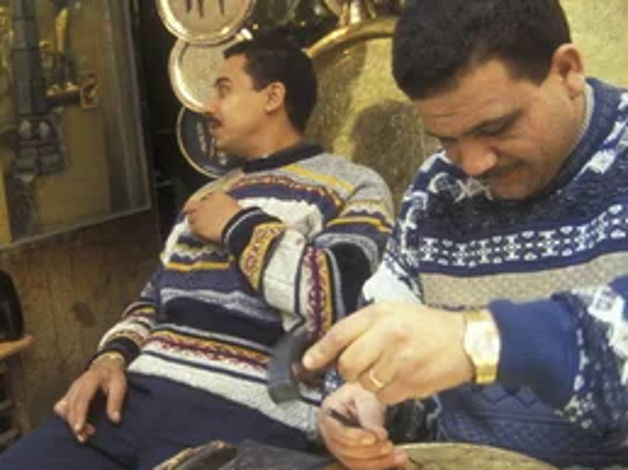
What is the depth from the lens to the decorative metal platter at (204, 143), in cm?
331.6
